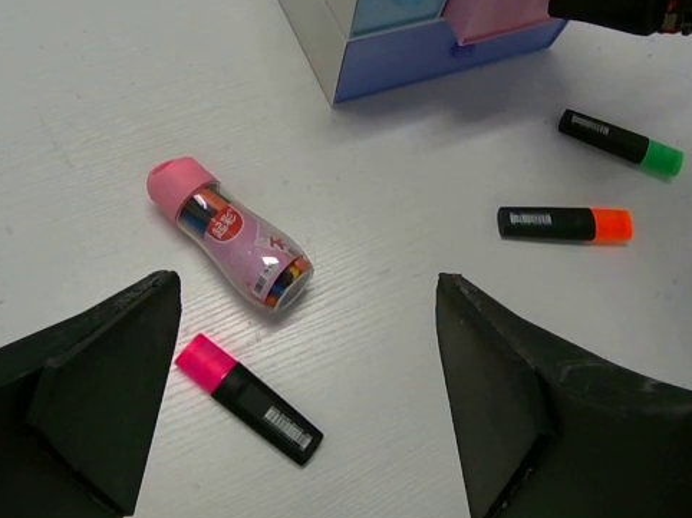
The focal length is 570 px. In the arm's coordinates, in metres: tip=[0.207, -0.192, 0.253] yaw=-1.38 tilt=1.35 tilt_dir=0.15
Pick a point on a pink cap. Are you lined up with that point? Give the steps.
Pink cap: pixel (174, 181)
Spot straight below the gripper: (260, 410)
Error right in the picture ≈ -0.068 m
Error up in the picture ≈ 0.144 m
Picture right, in the arm's axes = (cos(yaw), sin(yaw)) = (cos(-1.38), sin(-1.38)) = (0.190, -0.982)
Picture up, in the arm's axes = (-sin(yaw), cos(yaw)) = (0.982, 0.190)
Move = error right × picture right + error up × picture up = -0.068 × (0.190, -0.982) + 0.144 × (0.982, 0.190) = (0.128, 0.094) m
New position = tip + move = (0.207, -0.192) + (0.128, 0.094) = (0.335, -0.098) m
Length of the move = √(0.128² + 0.094²) = 0.159 m
Lined up (within 0.02 m)? 0.159 ≥ 0.02, so no
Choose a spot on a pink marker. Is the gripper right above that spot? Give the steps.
Pink marker: pixel (231, 385)
Spot straight below the gripper: (260, 410)
Error right in the picture ≈ -0.019 m
Error up in the picture ≈ 0.015 m
Picture right, in the arm's axes = (cos(yaw), sin(yaw)) = (cos(-1.38), sin(-1.38)) = (0.190, -0.982)
Picture up, in the arm's axes = (-sin(yaw), cos(yaw)) = (0.982, 0.190)
Move = error right × picture right + error up × picture up = -0.019 × (0.190, -0.982) + 0.015 × (0.982, 0.190) = (0.011, 0.022) m
New position = tip + move = (0.207, -0.192) + (0.011, 0.022) = (0.218, -0.170) m
Length of the move = √(0.011² + 0.022²) = 0.025 m
Lined up (within 0.02 m)? 0.025 ≥ 0.02, so no
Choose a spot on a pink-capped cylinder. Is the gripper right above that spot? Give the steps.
Pink-capped cylinder: pixel (260, 260)
Spot straight below the gripper: (260, 410)
Error right in the picture ≈ -0.006 m
Error up in the picture ≈ 0.088 m
Picture right, in the arm's axes = (cos(yaw), sin(yaw)) = (cos(-1.38), sin(-1.38)) = (0.190, -0.982)
Picture up, in the arm's axes = (-sin(yaw), cos(yaw)) = (0.982, 0.190)
Move = error right × picture right + error up × picture up = -0.006 × (0.190, -0.982) + 0.088 × (0.982, 0.190) = (0.085, 0.023) m
New position = tip + move = (0.207, -0.192) + (0.085, 0.023) = (0.292, -0.169) m
Length of the move = √(0.085² + 0.023²) = 0.088 m
Lined up (within 0.02 m)? 0.088 ≥ 0.02, so no
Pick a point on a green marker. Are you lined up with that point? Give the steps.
Green marker: pixel (656, 158)
Spot straight below the gripper: (260, 410)
Error right in the picture ≈ 0.322 m
Error up in the picture ≈ 0.210 m
Picture right, in the arm's axes = (cos(yaw), sin(yaw)) = (cos(-1.38), sin(-1.38)) = (0.190, -0.982)
Picture up, in the arm's axes = (-sin(yaw), cos(yaw)) = (0.982, 0.190)
Move = error right × picture right + error up × picture up = 0.322 × (0.190, -0.982) + 0.210 × (0.982, 0.190) = (0.267, -0.276) m
New position = tip + move = (0.207, -0.192) + (0.267, -0.276) = (0.474, -0.468) m
Length of the move = √(0.267² + (-0.276)²) = 0.384 m
Lined up (within 0.02 m)? 0.384 ≥ 0.02, so no
